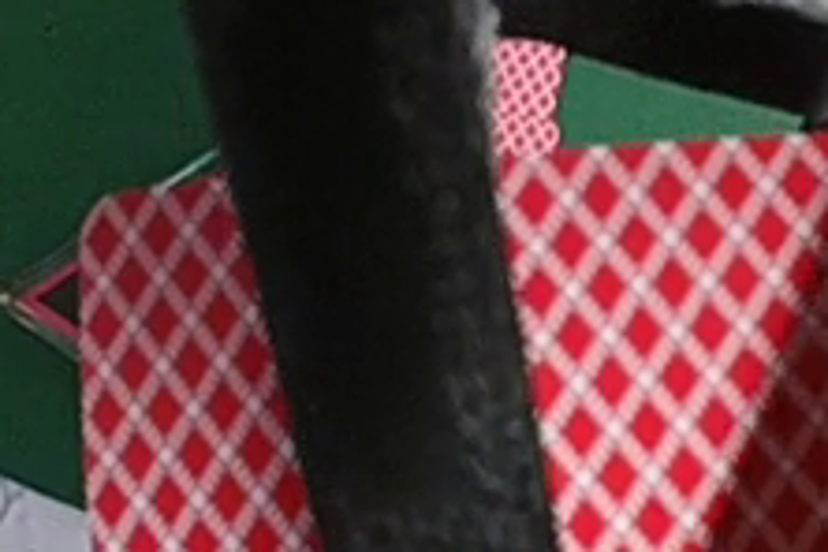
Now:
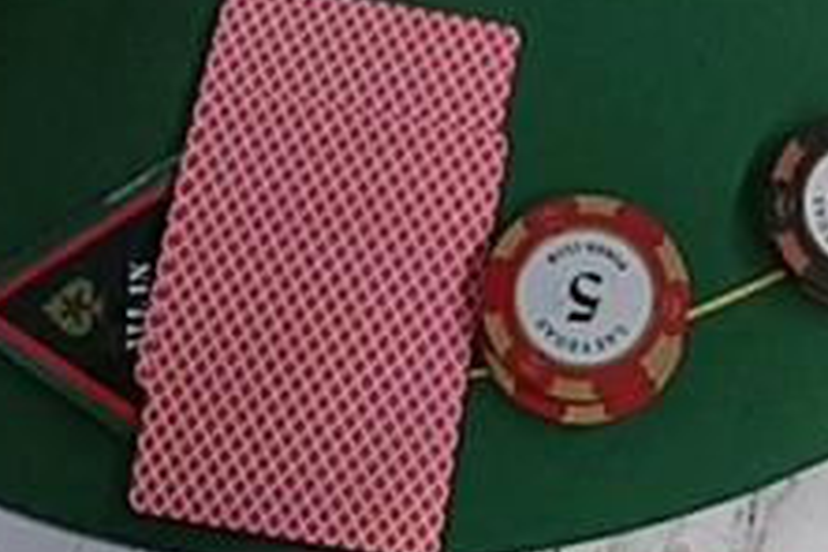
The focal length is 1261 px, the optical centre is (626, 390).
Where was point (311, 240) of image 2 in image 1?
hidden
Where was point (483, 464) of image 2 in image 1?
hidden
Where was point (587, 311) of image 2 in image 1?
hidden
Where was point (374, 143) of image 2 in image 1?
hidden
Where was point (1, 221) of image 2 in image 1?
[47, 211]
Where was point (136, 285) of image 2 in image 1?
hidden
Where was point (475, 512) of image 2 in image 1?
hidden
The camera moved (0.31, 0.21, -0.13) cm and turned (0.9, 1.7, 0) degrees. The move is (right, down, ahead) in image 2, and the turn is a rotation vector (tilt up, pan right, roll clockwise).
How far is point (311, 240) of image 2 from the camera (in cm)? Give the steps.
Match in image 1: hidden, so can't triangulate
Estimated depth ≈ 24.6 cm
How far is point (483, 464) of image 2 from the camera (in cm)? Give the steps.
Match in image 1: hidden, so can't triangulate
Estimated depth ≈ 24.9 cm
